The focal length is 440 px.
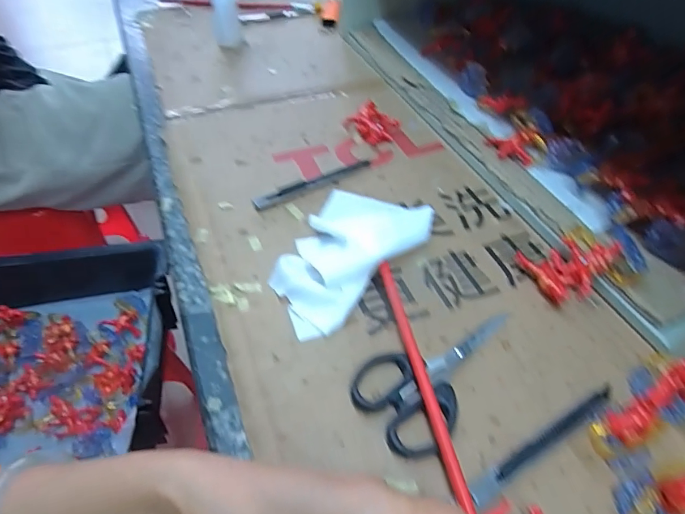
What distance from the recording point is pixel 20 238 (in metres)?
0.792

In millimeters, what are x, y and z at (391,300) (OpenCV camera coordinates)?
(36, 32, 323)

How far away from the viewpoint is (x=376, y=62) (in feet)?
1.908

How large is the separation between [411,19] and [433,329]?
0.536 metres

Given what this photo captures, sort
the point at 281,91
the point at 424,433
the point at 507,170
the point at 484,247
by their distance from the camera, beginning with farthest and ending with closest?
the point at 281,91 → the point at 507,170 → the point at 484,247 → the point at 424,433

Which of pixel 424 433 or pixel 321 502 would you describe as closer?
pixel 321 502

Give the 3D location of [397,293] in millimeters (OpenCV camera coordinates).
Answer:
(41, 27, 328)

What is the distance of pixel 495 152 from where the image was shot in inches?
16.73

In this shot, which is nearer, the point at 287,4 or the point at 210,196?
the point at 210,196

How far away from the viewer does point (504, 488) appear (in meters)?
0.237

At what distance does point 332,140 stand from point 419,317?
230 millimetres

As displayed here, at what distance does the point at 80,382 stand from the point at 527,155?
1.812 feet

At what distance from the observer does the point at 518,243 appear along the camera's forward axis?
0.371 m

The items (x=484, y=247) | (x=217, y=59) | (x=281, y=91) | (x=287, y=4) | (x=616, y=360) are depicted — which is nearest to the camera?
(x=616, y=360)

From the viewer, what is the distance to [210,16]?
693 mm

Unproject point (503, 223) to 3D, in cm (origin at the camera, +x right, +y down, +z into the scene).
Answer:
(14.2, -2.9, 38.6)

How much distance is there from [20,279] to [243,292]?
42.2 centimetres

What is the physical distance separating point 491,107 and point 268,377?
36.0 centimetres

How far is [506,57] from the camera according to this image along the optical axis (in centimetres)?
53.3

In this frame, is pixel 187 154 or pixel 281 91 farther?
pixel 281 91

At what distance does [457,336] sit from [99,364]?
0.456 m

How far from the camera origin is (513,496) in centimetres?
23.5

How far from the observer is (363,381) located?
278 millimetres
